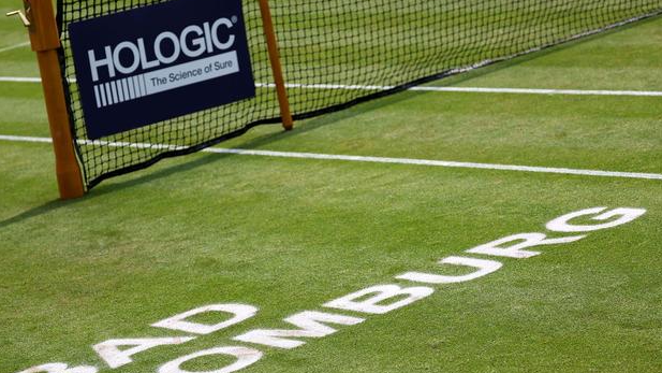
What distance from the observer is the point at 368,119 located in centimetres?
1404

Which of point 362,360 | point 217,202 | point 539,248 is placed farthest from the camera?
point 217,202

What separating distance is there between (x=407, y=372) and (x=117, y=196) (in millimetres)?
5784

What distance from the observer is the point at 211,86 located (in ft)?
44.8

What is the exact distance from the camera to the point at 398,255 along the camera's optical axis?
9.28 metres

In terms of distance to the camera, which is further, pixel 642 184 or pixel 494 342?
pixel 642 184

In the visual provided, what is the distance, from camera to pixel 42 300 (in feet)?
30.6

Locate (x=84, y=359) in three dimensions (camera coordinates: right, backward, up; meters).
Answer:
(-1.58, -8.01, -1.11)

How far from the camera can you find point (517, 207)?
1008 centimetres

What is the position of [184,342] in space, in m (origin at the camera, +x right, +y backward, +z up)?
(-0.95, -8.07, -1.01)

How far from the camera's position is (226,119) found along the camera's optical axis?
1492 cm

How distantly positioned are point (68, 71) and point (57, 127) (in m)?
7.37

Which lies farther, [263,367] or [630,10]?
[630,10]

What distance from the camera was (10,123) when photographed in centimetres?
1665

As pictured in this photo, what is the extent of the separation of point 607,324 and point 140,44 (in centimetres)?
701

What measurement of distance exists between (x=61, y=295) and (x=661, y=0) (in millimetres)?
12132

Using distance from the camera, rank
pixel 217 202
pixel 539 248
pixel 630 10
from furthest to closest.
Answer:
pixel 630 10 → pixel 217 202 → pixel 539 248

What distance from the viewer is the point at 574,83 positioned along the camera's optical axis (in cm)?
1433

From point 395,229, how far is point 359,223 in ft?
1.33

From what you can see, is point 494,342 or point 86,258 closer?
point 494,342

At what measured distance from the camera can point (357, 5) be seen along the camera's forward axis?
20.7 meters

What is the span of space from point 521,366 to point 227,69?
750 cm

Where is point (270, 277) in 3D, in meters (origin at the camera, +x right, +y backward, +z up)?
(-0.44, -9.14, -0.67)
